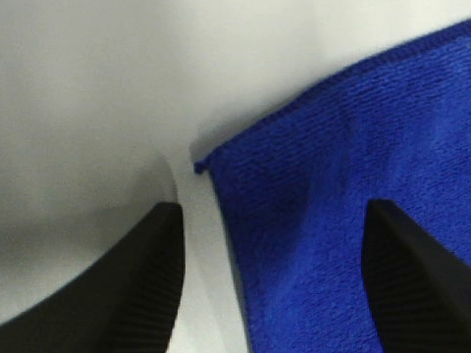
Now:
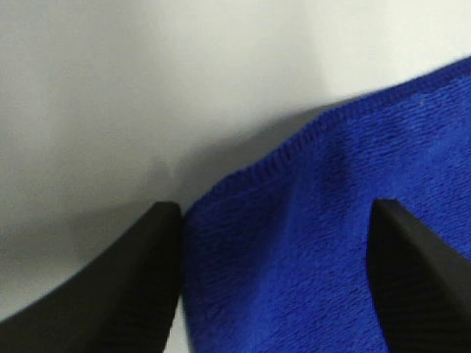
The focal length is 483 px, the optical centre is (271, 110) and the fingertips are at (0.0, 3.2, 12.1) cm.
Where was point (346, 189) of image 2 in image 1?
[393, 132]
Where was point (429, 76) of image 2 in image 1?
out of view
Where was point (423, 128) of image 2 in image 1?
[470, 72]
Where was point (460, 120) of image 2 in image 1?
out of view
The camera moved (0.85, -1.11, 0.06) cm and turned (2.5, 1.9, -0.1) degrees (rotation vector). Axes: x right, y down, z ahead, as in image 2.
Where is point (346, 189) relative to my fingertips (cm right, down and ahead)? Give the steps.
In image 1: (393, 132)
Lens distortion: small
With the camera's turn undone = (393, 132) rotated by (-2.5, -1.9, 0.1) degrees = (376, 153)
Disparity in y = 153 - 189 = -36 px
Pixels from centre = 153 - 110 = 43 px
Depth = (focal length · move down - pixels from centre · move ahead) / disparity = (483 · (-1.11) - 43 · 0.06) / (-36) = (-536.13 - 2.58) / (-36) = -538.71 / (-36) = 15.0 cm
Right of the camera = (x - centre x) · depth / focal length = (346 - 271) · 15.0 / 483 = 2.3 cm
Down from the camera = (y - centre y) · depth / focal length = (189 - 110) · 15.0 / 483 = 2.5 cm
From the fingertips = (right, down, depth) - fingertips = (2.3, 2.5, 15.0) - (0.0, 3.2, 12.1) = (2.3, -0.7, 2.9) cm
If I closed now, would that point be between the fingertips? no
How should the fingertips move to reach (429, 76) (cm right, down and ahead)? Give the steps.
In image 1: out of view, so can't triangulate
Depth by eye ≈ 16.2 cm
Right of the camera = (x - centre x) · depth / focal length = (429 - 271) · 16.2 / 483 = 5.3 cm
Down from the camera = (y - centre y) · depth / focal length = (76 - 110) · 16.2 / 483 = -1.1 cm
From the fingertips = (right, down, depth) - fingertips = (5.3, -1.1, 16.2) - (0.0, 3.2, 12.1) = (5.3, -4.3, 4.1) cm
If I closed now, would that point be between the fingertips? no
